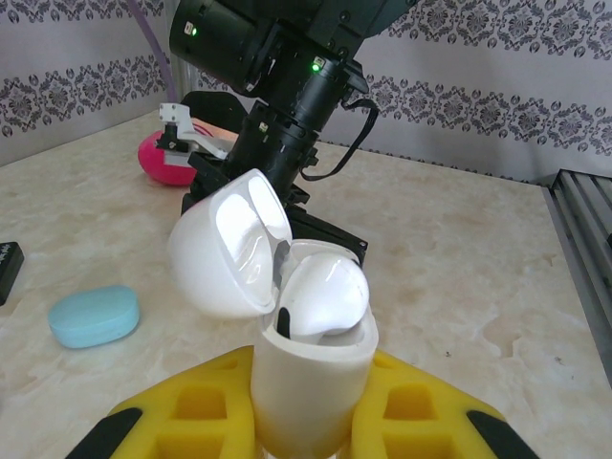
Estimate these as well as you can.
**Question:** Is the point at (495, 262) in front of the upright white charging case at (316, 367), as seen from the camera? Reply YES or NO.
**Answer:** NO

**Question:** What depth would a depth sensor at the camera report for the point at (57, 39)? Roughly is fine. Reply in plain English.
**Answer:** 21in, roughly.

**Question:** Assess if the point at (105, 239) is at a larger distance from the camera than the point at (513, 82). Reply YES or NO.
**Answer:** NO

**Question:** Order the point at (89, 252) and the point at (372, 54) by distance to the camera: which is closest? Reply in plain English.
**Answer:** The point at (89, 252), by the look of it.

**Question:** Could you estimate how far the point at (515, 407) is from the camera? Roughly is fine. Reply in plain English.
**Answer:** I'd say 10in.

